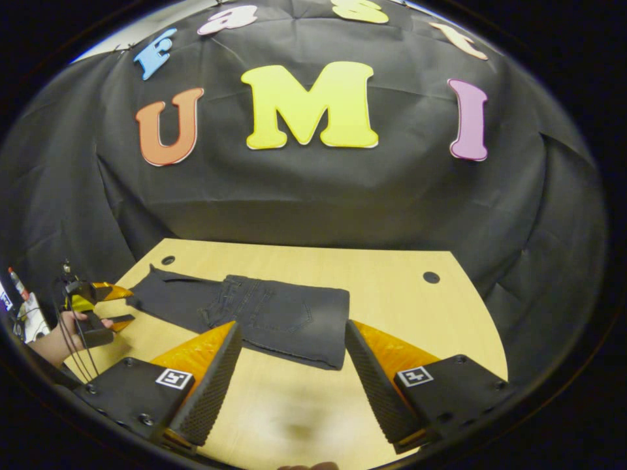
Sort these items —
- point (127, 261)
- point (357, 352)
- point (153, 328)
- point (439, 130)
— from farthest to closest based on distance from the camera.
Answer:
point (127, 261), point (439, 130), point (153, 328), point (357, 352)

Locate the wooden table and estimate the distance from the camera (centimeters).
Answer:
(460, 326), 37.7 centimeters

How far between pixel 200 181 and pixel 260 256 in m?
0.355

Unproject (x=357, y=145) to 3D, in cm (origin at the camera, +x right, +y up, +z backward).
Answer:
(12.2, 26.8, -50.8)

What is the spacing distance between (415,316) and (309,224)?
426 millimetres

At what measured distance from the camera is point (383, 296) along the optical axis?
498 millimetres

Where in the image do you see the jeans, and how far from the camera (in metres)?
[264,316], 0.414 metres

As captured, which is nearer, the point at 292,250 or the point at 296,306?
the point at 296,306

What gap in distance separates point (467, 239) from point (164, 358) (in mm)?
871

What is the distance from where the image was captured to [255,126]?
51.3 centimetres

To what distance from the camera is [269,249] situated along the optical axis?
69.8 cm

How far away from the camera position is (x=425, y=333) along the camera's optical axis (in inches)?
15.03

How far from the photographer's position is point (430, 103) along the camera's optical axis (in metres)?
0.413

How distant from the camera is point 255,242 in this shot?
0.726 metres

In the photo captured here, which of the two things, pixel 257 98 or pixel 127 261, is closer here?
pixel 257 98

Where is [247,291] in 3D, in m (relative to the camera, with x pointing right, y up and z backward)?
(-0.150, -0.149, -0.454)

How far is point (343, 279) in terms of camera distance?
1.850 feet

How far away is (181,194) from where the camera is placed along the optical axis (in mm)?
627

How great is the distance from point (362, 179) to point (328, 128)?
0.180 meters
